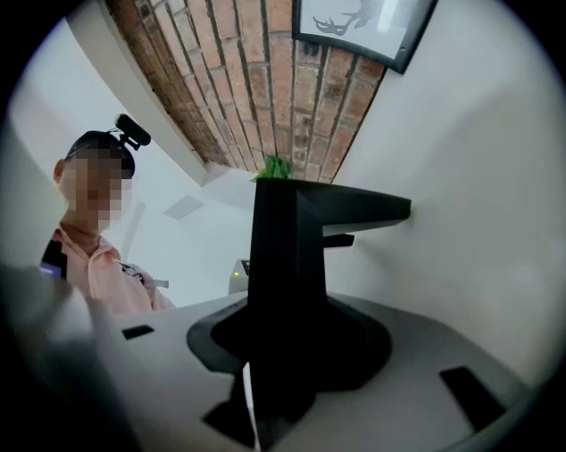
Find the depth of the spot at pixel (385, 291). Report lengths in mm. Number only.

122

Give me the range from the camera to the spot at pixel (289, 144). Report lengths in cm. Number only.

40.6

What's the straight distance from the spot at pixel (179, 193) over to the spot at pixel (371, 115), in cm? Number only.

91.3

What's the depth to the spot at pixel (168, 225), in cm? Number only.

77.8

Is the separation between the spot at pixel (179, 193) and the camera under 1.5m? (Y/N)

Y

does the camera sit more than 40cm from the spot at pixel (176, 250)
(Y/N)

Y

